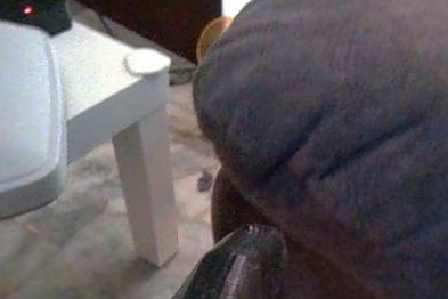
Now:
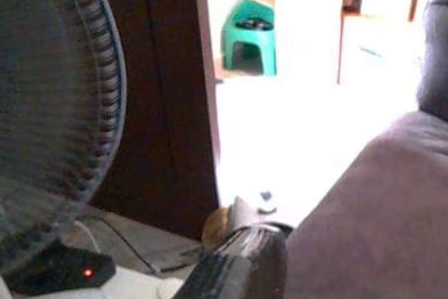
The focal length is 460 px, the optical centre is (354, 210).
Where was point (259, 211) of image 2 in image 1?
hidden
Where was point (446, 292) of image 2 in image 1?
out of view
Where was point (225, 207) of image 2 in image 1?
[228, 16]
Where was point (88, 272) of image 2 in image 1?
[28, 9]
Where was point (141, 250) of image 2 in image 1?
hidden
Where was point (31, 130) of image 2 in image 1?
out of view
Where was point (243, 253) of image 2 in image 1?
on the gripper
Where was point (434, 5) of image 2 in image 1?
out of view
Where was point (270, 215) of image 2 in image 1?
hidden
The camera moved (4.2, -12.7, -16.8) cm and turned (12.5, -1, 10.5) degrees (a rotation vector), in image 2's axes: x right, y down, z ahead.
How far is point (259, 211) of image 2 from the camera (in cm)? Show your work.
Match in image 1: hidden, so can't triangulate
Depth ≈ 104.8 cm
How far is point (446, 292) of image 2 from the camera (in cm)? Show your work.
Match in image 1: out of view, so can't triangulate
Depth ≈ 40.1 cm
